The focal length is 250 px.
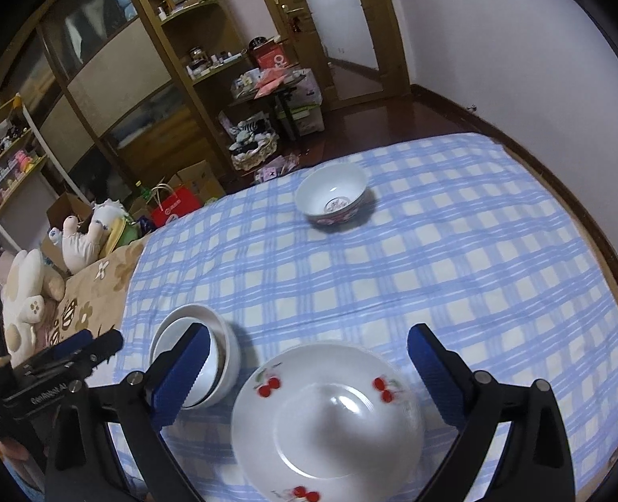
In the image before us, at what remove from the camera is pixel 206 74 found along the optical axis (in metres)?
0.95

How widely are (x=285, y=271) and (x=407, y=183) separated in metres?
0.24

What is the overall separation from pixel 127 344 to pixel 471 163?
0.74m

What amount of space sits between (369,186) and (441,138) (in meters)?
0.23

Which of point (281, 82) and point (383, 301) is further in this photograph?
point (281, 82)

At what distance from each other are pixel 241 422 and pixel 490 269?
0.34 meters

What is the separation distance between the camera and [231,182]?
1442 mm

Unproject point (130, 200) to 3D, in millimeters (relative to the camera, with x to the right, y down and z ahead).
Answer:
(-1270, -366, 1387)

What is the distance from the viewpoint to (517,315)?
0.644 feet

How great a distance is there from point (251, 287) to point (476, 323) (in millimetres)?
297

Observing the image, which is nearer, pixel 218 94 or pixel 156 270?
pixel 156 270

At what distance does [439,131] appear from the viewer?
4.165 ft

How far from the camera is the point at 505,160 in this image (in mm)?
355

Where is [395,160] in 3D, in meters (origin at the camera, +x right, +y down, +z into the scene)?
(0.161, -0.170, 0.419)

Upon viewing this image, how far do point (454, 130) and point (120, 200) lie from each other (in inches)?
95.49

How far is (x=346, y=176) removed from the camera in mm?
381

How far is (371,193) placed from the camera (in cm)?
38.5

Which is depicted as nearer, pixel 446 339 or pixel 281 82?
pixel 446 339

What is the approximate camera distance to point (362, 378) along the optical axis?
21.6cm

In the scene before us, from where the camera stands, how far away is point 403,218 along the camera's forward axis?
0.33 meters

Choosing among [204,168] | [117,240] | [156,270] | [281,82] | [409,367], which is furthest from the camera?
[204,168]

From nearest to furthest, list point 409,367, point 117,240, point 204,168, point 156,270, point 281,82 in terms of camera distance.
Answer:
1. point 409,367
2. point 156,270
3. point 117,240
4. point 281,82
5. point 204,168

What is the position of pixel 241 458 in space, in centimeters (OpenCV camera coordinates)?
(-7.0, 21.2, 17.8)
